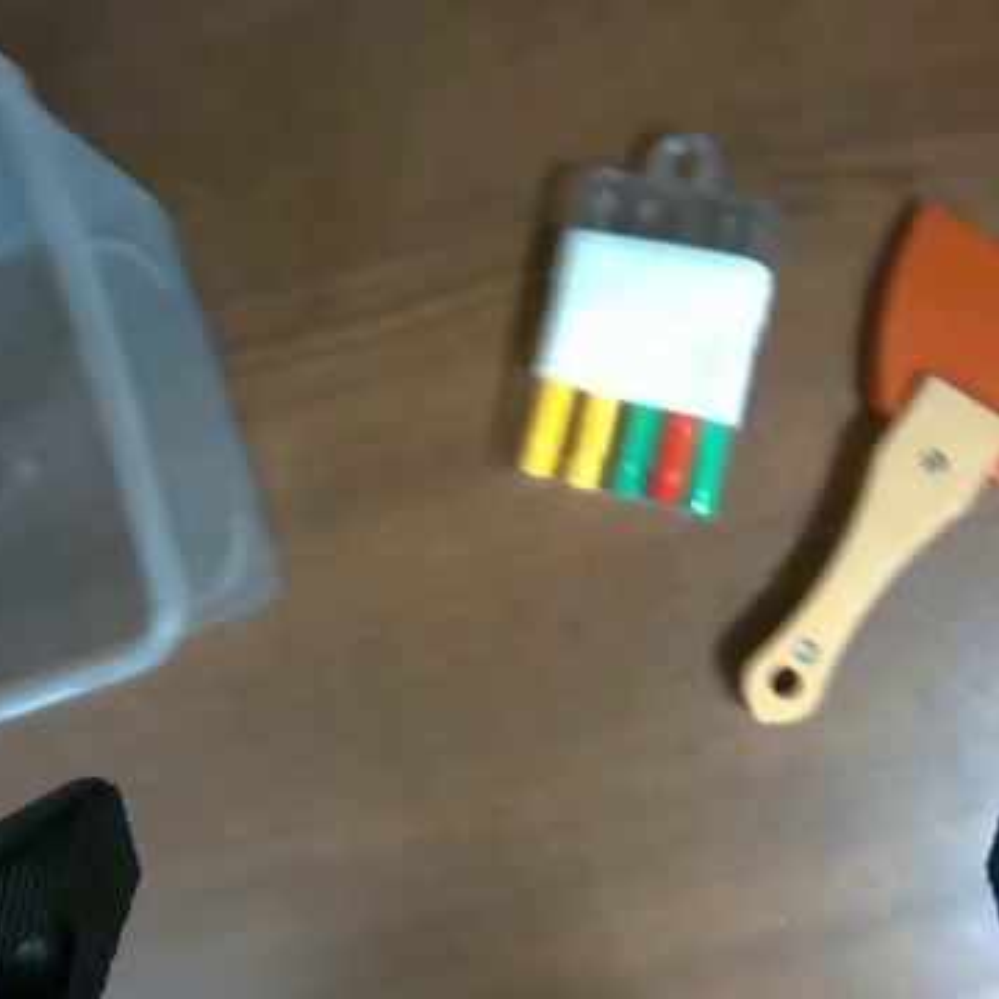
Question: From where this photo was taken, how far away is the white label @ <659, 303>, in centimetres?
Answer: 30.3cm

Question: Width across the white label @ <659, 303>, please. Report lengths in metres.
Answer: 0.070m

